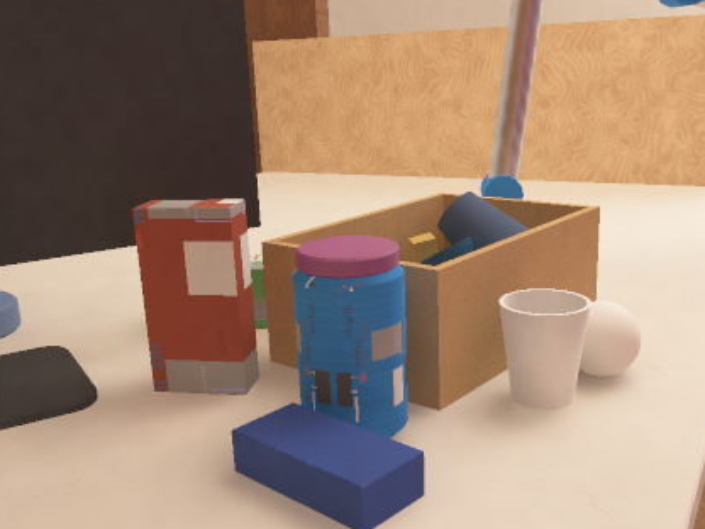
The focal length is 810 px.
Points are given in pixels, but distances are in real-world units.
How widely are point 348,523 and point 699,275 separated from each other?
68.9 cm

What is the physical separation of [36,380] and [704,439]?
57.0 cm

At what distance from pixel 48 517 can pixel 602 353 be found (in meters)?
0.453

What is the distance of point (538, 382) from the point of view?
64.9 centimetres

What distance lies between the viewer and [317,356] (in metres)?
0.591

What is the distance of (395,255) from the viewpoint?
1.939 feet

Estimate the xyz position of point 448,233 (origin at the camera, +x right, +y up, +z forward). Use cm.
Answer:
(10.1, 3.3, 85.4)

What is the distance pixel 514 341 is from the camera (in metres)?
0.649

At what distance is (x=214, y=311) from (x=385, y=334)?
0.179m

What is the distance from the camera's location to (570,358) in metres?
0.643

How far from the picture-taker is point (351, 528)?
499 millimetres

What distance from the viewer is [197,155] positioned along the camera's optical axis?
78.3cm

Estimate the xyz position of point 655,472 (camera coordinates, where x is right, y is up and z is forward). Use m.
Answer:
(0.208, -0.143, 0.553)

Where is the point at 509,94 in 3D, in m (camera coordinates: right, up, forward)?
(0.205, 0.222, 1.065)

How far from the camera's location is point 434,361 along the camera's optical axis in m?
0.655

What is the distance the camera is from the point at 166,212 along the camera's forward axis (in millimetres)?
679
